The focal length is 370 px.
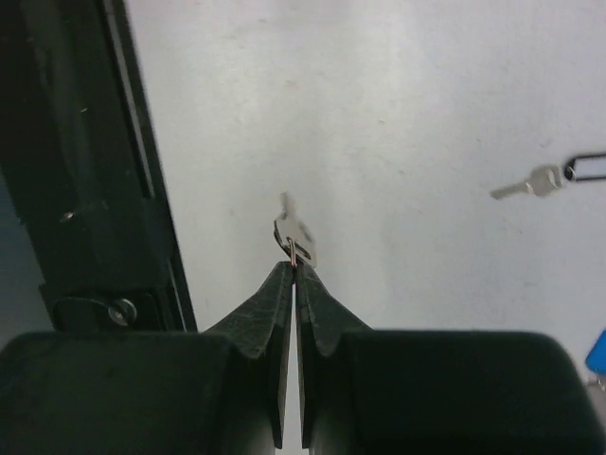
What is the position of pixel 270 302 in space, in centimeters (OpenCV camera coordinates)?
(-0.8, 2.0, 10.0)

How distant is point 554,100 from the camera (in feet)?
0.922

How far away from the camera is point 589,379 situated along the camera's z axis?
0.345m

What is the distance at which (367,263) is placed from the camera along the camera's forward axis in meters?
0.336

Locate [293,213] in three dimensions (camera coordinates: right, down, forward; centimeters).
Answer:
(-0.7, -1.1, 32.9)

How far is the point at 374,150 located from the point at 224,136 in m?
0.126

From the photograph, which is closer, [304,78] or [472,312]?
[304,78]

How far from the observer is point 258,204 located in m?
0.331

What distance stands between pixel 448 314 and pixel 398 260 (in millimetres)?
71

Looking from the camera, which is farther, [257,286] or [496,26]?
[257,286]

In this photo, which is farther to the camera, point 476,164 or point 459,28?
point 476,164

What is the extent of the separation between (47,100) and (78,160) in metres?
0.055

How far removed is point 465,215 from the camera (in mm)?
314

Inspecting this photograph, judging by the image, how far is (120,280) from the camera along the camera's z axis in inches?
14.50

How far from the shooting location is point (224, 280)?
356mm

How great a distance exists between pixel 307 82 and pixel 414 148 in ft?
0.331

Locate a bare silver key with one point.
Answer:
(294,229)

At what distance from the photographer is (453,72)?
0.283m
